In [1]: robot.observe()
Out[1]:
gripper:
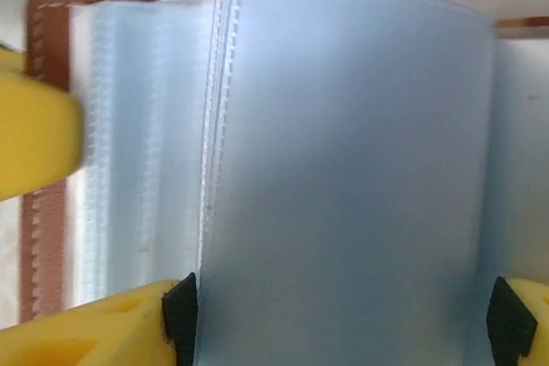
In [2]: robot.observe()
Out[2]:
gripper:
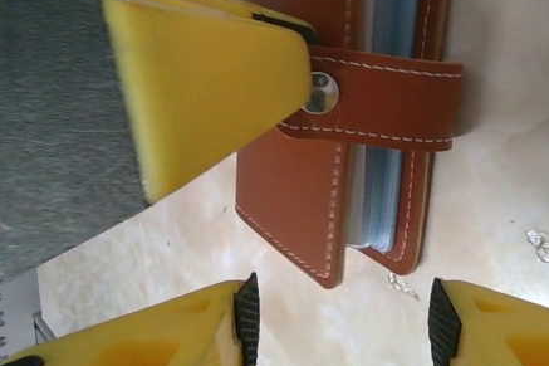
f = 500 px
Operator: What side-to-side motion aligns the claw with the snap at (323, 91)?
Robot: left: 0.4 cm
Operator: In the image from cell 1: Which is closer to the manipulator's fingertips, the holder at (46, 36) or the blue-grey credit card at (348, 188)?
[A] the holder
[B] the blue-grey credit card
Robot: B
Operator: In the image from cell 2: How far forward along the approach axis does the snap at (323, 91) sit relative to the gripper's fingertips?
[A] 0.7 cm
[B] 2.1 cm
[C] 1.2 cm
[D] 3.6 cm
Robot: D
